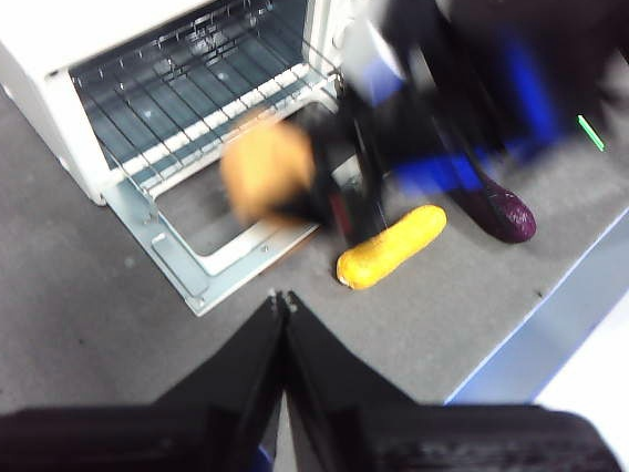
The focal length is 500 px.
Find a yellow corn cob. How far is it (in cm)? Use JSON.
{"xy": [371, 260], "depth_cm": 47.1}
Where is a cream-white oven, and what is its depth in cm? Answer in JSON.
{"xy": [135, 50], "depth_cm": 60.6}
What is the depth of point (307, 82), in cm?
58.7
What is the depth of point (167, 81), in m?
0.592
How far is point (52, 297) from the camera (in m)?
0.479
